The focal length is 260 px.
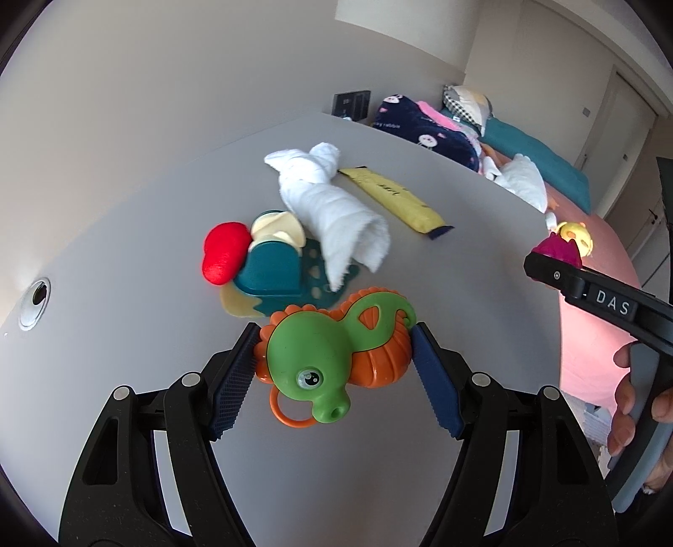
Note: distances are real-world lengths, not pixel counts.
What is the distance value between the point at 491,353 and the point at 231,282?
0.210 meters

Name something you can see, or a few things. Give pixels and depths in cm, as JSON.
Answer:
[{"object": "magenta toy", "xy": [557, 250], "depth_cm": 13.8}, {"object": "grey table", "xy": [126, 235], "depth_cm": 19.7}]

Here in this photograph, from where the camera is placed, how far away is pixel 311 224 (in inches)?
7.43

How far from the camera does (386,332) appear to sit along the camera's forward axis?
0.347 ft

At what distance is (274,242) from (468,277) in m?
0.178

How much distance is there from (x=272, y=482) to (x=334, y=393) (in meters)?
0.076

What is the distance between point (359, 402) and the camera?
0.142 meters

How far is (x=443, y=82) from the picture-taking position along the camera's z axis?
124.9 cm

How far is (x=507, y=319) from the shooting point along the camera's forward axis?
0.648 ft

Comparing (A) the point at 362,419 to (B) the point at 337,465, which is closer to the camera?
(B) the point at 337,465

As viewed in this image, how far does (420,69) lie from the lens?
83.4cm

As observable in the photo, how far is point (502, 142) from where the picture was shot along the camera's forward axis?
4.627 ft

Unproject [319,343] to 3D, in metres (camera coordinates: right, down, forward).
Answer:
(-0.007, 0.029, 0.097)

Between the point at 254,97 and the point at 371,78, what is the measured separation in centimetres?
42.2

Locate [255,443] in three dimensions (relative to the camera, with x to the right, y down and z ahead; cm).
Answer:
(-4.6, 9.8, 11.6)

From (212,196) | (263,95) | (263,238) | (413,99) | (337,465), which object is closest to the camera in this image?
(337,465)

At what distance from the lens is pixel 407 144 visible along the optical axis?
0.425m

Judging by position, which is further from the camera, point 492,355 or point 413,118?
point 413,118
